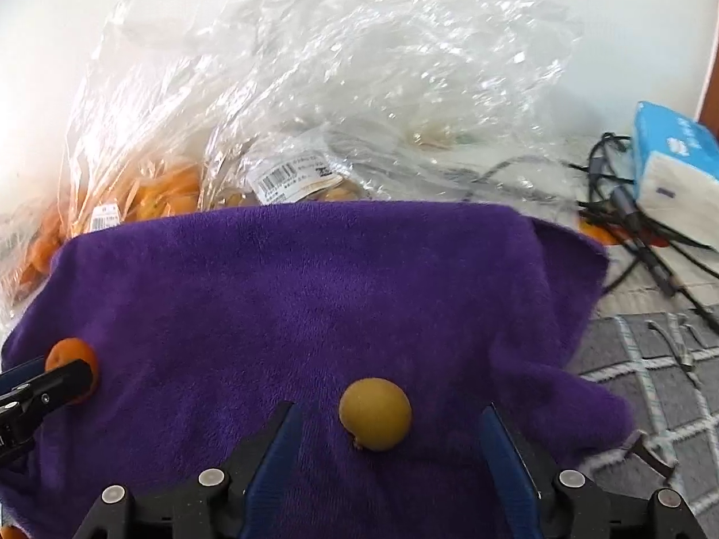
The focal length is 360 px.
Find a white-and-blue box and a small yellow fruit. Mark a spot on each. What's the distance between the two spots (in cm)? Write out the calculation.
White-and-blue box: at (673, 184), depth ~ 17.7 cm
Small yellow fruit: at (376, 412), depth ~ 12.4 cm
Gap across the image ~ 24.0 cm
Depth gap = 17.7 - 12.4 = 5.3 cm
Straight-line distance = sqrt(gap across the image**2 + depth gap**2) = sqrt(24.0**2 + 5.3**2) = 24.6 cm
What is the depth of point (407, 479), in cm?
12.7
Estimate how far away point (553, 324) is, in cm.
12.8
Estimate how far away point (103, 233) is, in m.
0.192
